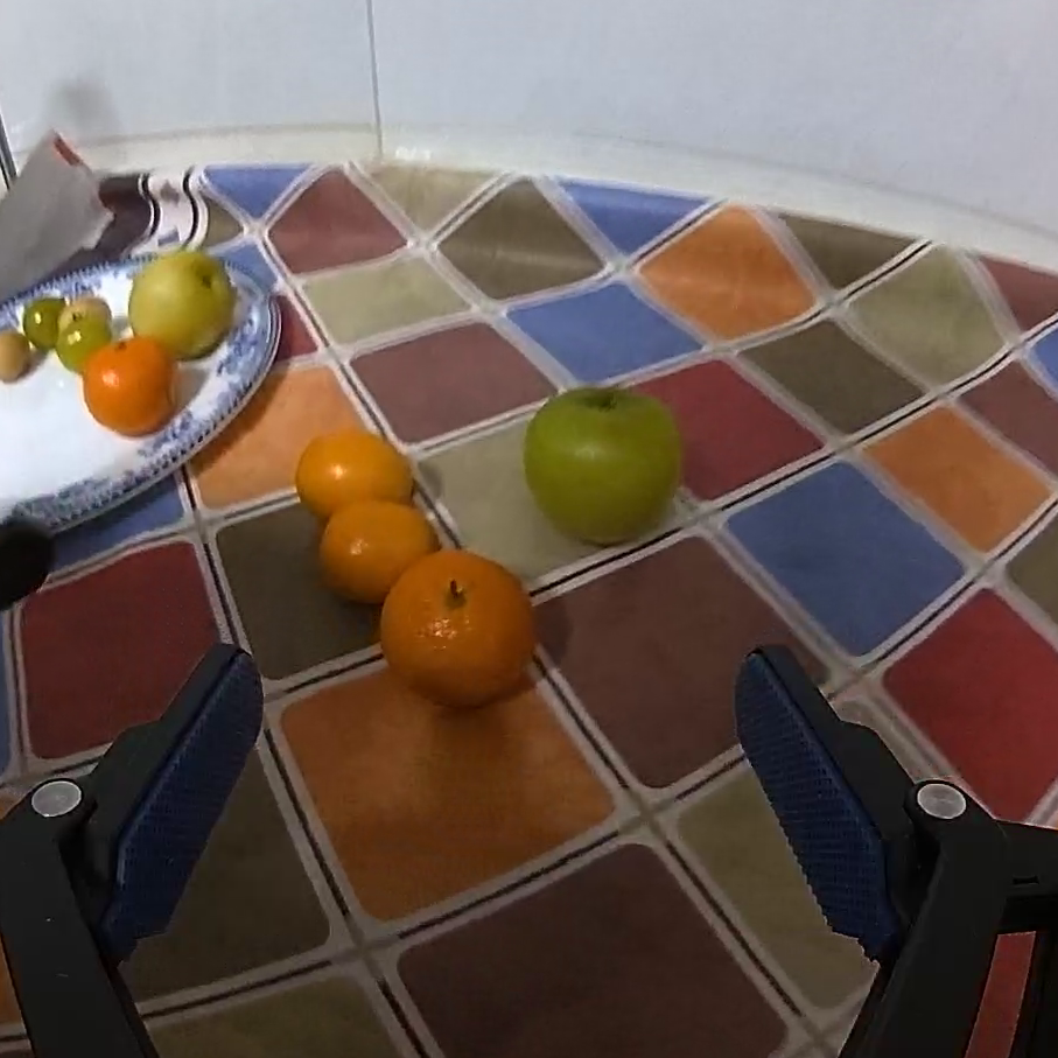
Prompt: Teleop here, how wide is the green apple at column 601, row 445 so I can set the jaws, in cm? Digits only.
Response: 4.7

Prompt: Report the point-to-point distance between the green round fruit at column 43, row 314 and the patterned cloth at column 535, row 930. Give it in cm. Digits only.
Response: 35.0

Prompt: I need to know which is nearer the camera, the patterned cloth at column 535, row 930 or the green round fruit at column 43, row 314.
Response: patterned cloth

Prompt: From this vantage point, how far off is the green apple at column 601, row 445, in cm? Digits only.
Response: 20.6

